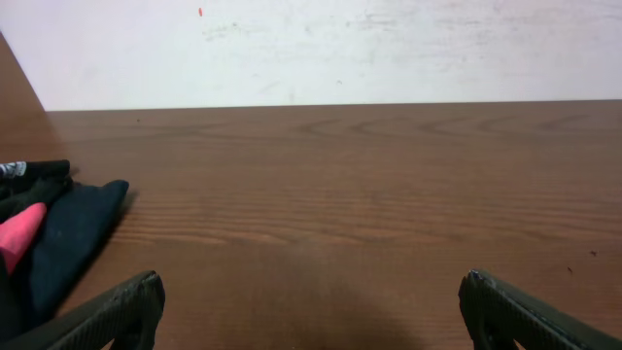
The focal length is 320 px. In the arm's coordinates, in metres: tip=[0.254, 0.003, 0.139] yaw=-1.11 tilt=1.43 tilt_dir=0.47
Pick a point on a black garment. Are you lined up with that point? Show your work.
Black garment: at (83, 213)
Where the gripper would land if lowered straight down: below the picture
Error right in the picture ≈ -0.238 m
Error up in the picture ≈ 0.182 m
Picture right, in the arm's axes = (cos(yaw), sin(yaw)) = (cos(-1.11), sin(-1.11)) = (0.445, -0.896)
Picture up, in the arm's axes = (-sin(yaw), cos(yaw)) = (0.896, 0.445)
Move = error right * picture right + error up * picture up = -0.238 * (0.445, -0.896) + 0.182 * (0.896, 0.445) = (0.057, 0.294) m
Goal = tip + move = (0.254, 0.003) + (0.057, 0.294) = (0.311, 0.297) m
Length of the move = sqrt(0.057^2 + 0.294^2) = 0.299 m
Lined up (within 0.02 m)? 0.299 >= 0.02, so no
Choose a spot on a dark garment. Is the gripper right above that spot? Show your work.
Dark garment: at (49, 189)
Where the gripper would land if lowered straight down: below the picture
Error right in the picture ≈ -0.289 m
Error up in the picture ≈ 0.210 m
Picture right, in the arm's axes = (cos(yaw), sin(yaw)) = (cos(-1.11), sin(-1.11)) = (0.445, -0.896)
Picture up, in the arm's axes = (-sin(yaw), cos(yaw)) = (0.896, 0.445)
Move = error right * picture right + error up * picture up = -0.289 * (0.445, -0.896) + 0.210 * (0.896, 0.445) = (0.060, 0.352) m
Goal = tip + move = (0.254, 0.003) + (0.060, 0.352) = (0.314, 0.355) m
Length of the move = sqrt(0.060^2 + 0.352^2) = 0.357 m
Lined up (within 0.02 m)? 0.357 >= 0.02, so no
